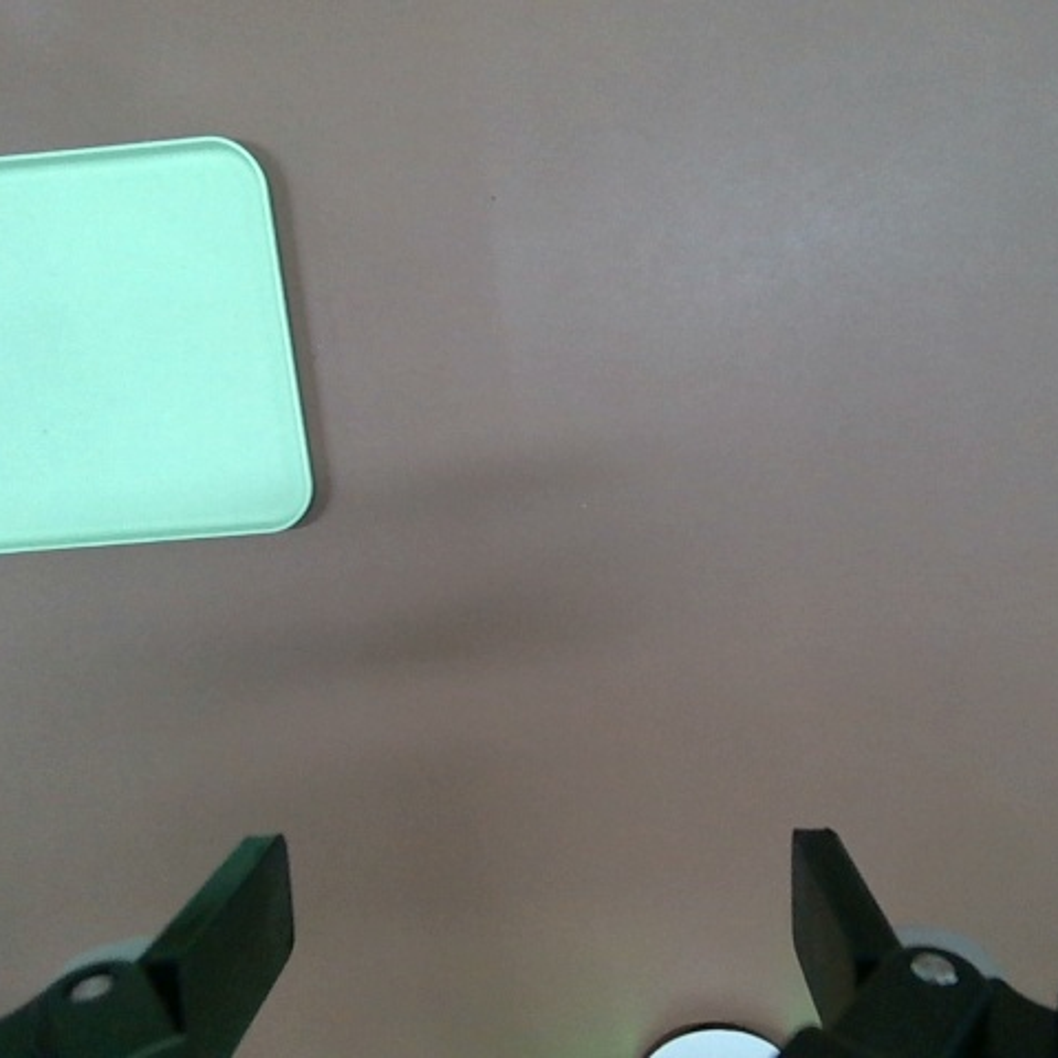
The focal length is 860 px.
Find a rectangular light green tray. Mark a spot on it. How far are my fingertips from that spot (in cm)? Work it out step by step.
Where the fingertips would meet: pixel (542, 843), depth ≈ 16.4 cm
Rectangular light green tray: pixel (95, 391), depth ≈ 59.6 cm
Forward = object depth - fingertip depth = 59.6 - 16.4 = 43.2 cm
Right of the fingertips ≈ -34.3 cm
Down from the fingertips ≈ -15.9 cm
Total distance = sqrt(forward^2 + right^2 + down^2) = sqrt(43.2^2 + (-34.3)^2 + (-15.9)^2) = 57.4 cm
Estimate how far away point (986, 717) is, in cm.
62.8
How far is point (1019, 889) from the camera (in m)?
0.659
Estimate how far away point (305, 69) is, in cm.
54.7
